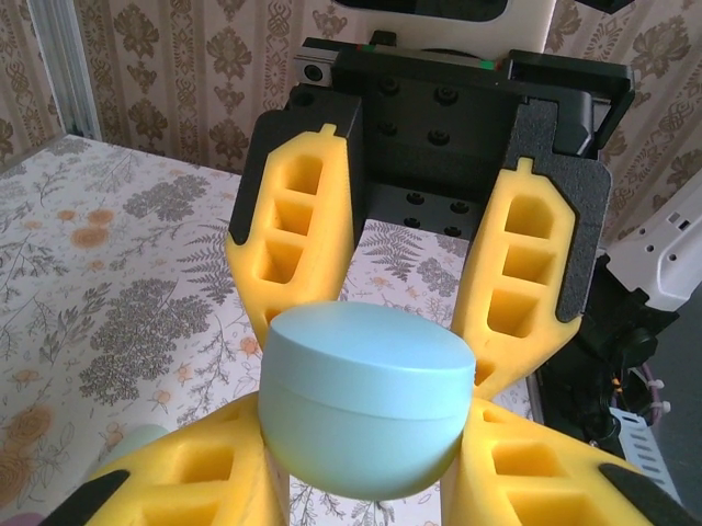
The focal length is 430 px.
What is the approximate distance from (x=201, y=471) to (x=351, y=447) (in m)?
0.027

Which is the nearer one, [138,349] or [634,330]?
[634,330]

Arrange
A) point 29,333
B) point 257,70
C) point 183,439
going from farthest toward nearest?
point 257,70 > point 29,333 > point 183,439

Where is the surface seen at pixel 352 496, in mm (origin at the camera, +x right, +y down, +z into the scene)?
(0, 36, 65)

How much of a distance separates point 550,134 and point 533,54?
29mm

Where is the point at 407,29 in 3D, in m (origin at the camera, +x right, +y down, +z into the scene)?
(0.015, -0.067, 0.121)

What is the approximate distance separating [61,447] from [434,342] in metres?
0.375

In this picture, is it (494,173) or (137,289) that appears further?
(137,289)

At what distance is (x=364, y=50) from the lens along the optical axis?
12.0 centimetres

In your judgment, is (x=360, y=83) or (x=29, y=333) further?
(x=29, y=333)

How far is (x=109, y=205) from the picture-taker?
1.836 feet

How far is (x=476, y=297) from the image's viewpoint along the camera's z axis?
0.323 ft

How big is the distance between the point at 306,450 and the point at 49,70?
812 mm

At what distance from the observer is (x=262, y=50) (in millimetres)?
613

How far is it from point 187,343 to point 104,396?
0.274 ft

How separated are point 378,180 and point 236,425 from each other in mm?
100

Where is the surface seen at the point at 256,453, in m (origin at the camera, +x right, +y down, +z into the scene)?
(-0.015, 0.030, 0.066)

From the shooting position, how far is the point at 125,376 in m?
0.386

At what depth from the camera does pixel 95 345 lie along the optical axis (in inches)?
15.87

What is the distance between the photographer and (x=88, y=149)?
2.135 ft

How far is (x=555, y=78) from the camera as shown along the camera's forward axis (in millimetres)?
116

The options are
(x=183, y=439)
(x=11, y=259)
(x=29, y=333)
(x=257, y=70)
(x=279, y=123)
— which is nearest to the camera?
(x=183, y=439)

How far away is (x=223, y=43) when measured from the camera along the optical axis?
0.616m
